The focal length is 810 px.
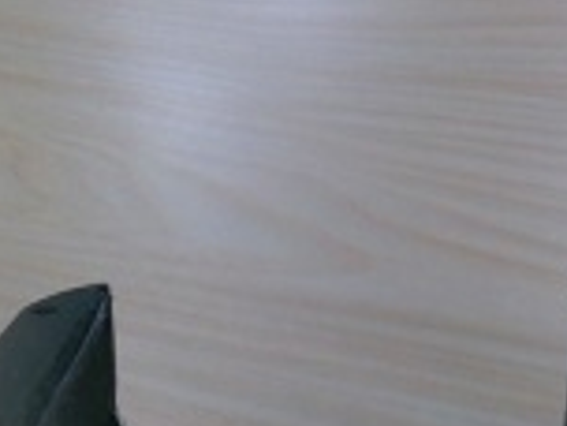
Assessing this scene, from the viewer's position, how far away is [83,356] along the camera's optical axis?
0.085m

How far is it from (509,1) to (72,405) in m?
0.245

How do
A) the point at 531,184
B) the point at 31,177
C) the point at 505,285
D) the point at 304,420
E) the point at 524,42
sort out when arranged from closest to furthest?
1. the point at 304,420
2. the point at 505,285
3. the point at 531,184
4. the point at 31,177
5. the point at 524,42

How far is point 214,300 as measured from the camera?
7.68 inches

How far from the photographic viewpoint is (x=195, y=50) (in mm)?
286

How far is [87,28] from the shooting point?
1.011 feet

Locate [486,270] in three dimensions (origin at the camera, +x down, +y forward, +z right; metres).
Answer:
(0.014, 0.192, 0.048)

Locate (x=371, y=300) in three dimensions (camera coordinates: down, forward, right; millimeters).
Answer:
(21, 189, 20)

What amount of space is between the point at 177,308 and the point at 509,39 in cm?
14.5

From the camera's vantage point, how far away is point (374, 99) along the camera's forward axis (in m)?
0.251

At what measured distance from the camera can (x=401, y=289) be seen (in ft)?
0.626

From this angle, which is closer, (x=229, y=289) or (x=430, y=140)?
(x=229, y=289)

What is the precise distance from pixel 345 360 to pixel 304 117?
94mm

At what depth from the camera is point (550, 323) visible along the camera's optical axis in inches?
7.01

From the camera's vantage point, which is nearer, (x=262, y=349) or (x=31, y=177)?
(x=262, y=349)

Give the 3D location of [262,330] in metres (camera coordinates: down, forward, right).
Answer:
(0.027, 0.186, -0.005)

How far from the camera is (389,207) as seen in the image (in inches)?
8.40

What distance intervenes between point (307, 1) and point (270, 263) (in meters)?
0.134

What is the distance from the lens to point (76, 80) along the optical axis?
28.0cm

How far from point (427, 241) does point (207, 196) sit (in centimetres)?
6.3

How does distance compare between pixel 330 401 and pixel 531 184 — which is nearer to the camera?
pixel 330 401

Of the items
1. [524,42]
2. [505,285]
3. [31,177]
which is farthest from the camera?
[524,42]

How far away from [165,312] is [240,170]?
55 mm
